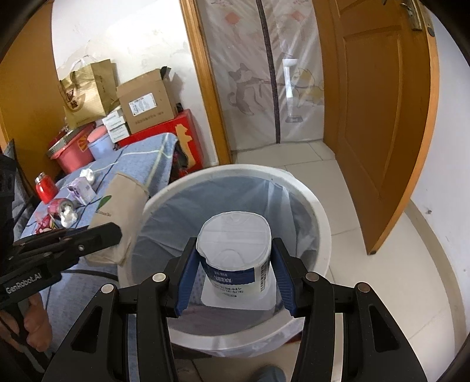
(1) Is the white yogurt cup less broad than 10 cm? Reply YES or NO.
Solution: YES
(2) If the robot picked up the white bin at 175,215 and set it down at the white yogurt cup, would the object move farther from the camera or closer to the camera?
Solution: closer
